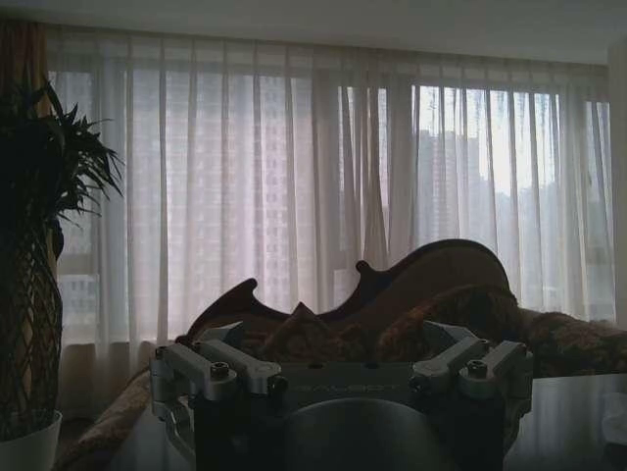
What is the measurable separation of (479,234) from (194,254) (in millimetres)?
1923

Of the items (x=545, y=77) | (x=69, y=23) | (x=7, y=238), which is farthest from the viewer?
(x=545, y=77)

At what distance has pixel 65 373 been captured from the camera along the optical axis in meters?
2.265

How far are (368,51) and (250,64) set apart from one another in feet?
2.625

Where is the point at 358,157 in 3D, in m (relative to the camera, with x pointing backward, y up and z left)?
(-2.559, 0.536, -0.286)

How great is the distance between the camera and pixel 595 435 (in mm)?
488

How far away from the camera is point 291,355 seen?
1479mm

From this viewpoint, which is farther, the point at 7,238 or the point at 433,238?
the point at 433,238

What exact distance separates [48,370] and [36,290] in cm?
35.0

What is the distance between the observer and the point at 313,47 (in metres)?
2.516

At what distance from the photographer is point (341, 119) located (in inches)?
100.15

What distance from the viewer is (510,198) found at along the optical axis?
2728 mm

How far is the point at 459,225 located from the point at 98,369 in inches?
98.43

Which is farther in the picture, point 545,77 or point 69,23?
point 545,77

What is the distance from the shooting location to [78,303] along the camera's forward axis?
7.598 feet

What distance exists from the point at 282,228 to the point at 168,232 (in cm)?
69.7

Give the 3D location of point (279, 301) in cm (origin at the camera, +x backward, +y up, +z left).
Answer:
(-245.4, -40.3, 22.4)

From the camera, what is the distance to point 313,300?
2485mm

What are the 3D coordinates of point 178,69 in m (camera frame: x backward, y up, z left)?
(-2.383, 1.049, 0.845)

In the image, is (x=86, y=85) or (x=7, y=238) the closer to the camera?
(x=7, y=238)

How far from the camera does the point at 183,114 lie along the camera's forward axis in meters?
2.384

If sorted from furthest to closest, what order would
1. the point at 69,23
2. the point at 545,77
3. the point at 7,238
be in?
the point at 545,77
the point at 69,23
the point at 7,238

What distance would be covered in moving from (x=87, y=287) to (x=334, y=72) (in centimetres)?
207.3
